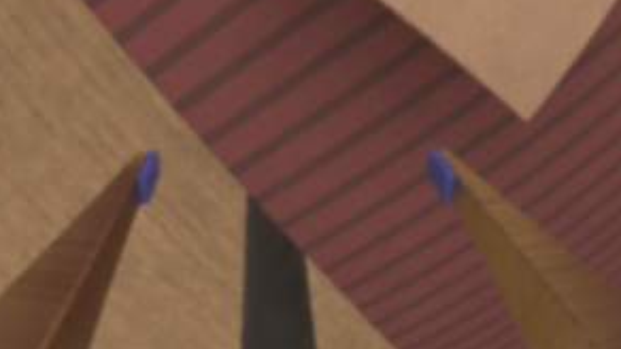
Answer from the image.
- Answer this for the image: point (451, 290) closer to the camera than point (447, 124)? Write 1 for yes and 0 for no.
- 0
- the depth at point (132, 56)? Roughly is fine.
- About 25 cm from the camera.
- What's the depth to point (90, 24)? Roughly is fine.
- It's 106 cm away.
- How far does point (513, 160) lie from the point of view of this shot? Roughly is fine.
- 31 cm.
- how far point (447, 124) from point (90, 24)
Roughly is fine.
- Around 106 cm, point to point.
